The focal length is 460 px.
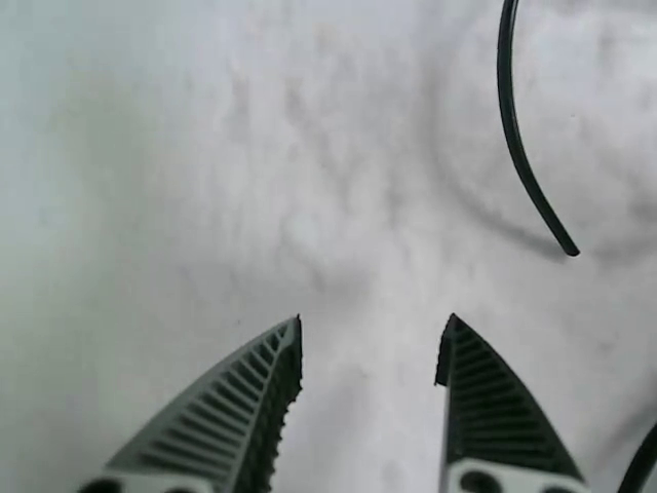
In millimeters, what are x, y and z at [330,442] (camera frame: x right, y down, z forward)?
(0, 69, 164)

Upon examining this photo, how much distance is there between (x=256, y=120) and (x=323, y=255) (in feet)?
0.192

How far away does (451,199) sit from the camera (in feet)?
0.537

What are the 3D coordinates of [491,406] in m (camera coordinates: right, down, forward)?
(0.032, 0.032, 0.092)

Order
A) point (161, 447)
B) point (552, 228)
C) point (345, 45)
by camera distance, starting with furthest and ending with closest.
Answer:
point (345, 45)
point (552, 228)
point (161, 447)

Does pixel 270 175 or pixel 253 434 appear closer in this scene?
pixel 253 434

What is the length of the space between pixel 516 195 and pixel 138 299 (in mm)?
145

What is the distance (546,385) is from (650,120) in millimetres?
95

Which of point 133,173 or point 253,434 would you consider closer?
point 253,434

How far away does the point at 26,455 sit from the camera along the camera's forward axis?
7.23 inches

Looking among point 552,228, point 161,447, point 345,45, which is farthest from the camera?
point 345,45

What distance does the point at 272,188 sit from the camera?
0.574 feet

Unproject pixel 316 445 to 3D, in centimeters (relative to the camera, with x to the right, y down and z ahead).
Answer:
(-0.5, 7.0, 16.4)

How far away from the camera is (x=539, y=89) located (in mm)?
161

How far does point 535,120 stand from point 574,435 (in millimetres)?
106

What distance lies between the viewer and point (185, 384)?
0.572 feet

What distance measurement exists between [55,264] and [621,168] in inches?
8.38

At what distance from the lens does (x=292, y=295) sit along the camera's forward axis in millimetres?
170

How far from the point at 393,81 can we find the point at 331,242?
2.50 inches

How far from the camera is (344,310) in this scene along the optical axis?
0.547 feet

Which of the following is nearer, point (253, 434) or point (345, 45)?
point (253, 434)

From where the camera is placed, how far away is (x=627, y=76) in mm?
157

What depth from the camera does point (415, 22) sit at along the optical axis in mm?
171
